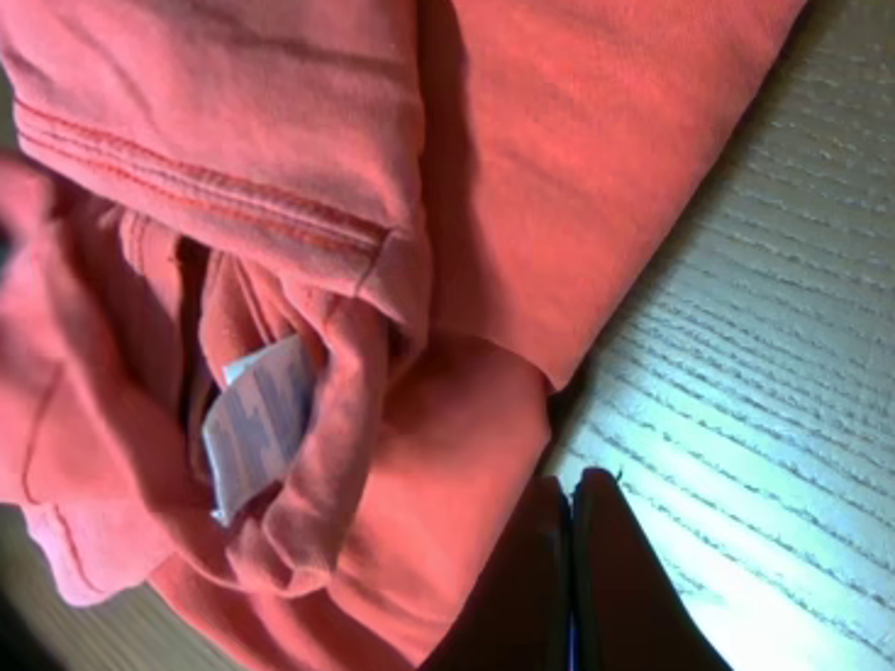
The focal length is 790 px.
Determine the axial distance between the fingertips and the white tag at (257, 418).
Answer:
7.2 cm.
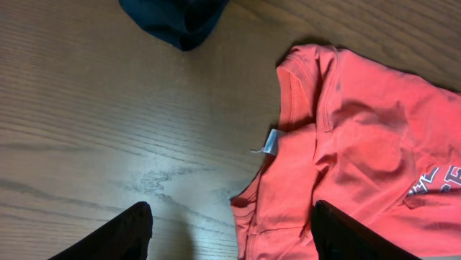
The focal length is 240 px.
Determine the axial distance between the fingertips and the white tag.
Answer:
18.6 cm.
